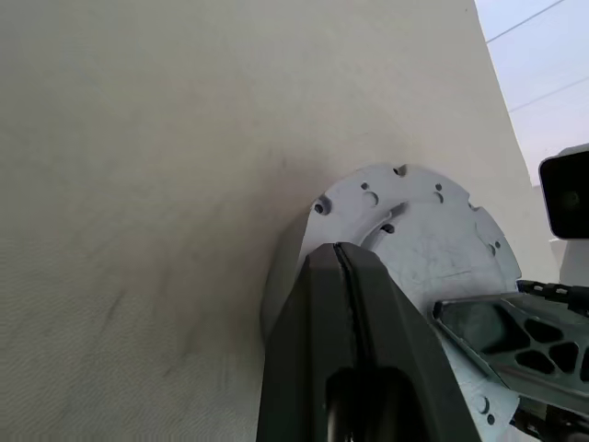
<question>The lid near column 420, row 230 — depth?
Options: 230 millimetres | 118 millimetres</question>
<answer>118 millimetres</answer>
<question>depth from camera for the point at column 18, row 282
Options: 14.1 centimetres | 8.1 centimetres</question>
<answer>8.1 centimetres</answer>
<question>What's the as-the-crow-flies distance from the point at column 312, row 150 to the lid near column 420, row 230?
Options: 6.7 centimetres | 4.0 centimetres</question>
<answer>6.7 centimetres</answer>
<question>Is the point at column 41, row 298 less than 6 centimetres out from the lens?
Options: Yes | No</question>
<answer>No</answer>
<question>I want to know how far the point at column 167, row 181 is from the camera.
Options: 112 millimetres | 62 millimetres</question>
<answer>112 millimetres</answer>
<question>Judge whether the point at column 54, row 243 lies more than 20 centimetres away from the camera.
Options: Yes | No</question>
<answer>No</answer>
